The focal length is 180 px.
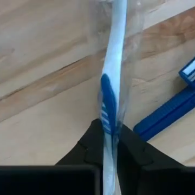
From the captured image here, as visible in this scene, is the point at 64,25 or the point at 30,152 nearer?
the point at 64,25

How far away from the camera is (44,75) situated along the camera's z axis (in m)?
0.088

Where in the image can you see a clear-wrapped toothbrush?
[111, 65]

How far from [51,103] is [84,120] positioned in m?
0.022

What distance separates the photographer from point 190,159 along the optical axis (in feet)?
0.439

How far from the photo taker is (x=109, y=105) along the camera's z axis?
0.299 feet

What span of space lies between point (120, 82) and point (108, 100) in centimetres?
1.4

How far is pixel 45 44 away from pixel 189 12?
0.071 meters

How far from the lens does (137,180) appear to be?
5.7 cm

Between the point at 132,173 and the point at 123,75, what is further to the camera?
the point at 123,75

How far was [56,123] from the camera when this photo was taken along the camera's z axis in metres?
0.101

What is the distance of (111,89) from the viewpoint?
0.294 feet

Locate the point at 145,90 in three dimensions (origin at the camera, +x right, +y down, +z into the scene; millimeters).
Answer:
(27, -4, 101)

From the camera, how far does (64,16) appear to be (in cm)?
7.8

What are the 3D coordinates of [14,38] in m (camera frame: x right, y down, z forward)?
(-0.038, -0.027, 0.078)

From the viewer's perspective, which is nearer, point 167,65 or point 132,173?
point 132,173

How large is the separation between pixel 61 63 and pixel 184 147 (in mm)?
103

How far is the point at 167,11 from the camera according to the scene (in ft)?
0.277

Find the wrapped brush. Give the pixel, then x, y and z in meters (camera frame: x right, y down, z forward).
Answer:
[117,32], at (0.009, -0.031, 0.085)
